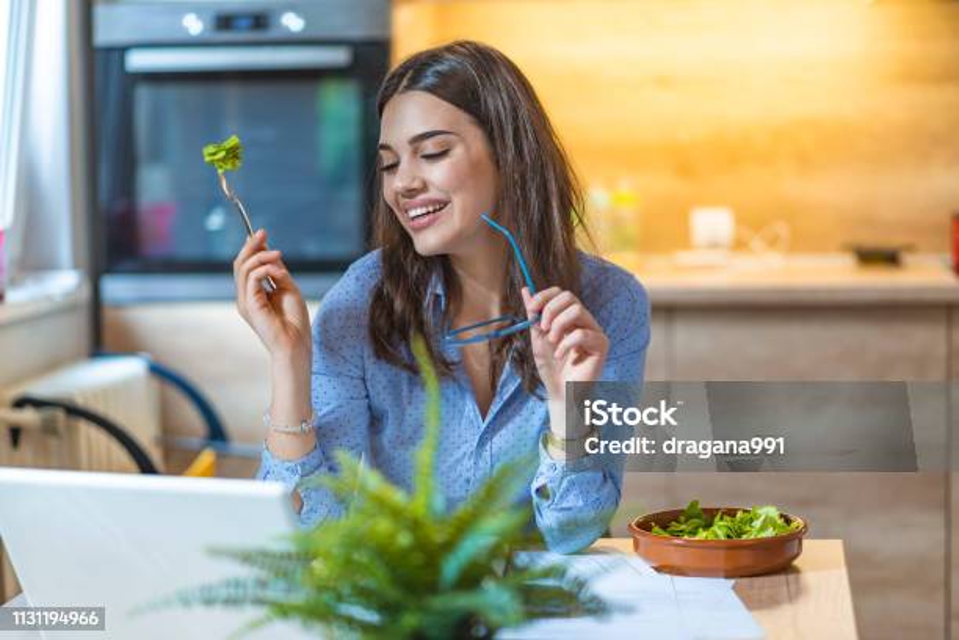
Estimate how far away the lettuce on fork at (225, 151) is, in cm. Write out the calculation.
Endpoints: (204, 161), (243, 147)
Real size: about 4.4 cm
Size in the image = sqrt((243 - 204)^2 + (161 - 147)^2) = 41 px
Focal length: about 2360 px
Distance from the camera = focal length * real size / size in the image = 2360 * 4.4 / 41 = 253.3 cm
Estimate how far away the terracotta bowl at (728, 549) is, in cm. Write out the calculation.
Endpoints: (632, 543), (803, 543)
Real size: about 17.2 cm
Size in the image = 803 - 632 = 171 px
Distance from the camera = focal length * real size / size in the image = 2360 * 17.2 / 171 = 237.4 cm
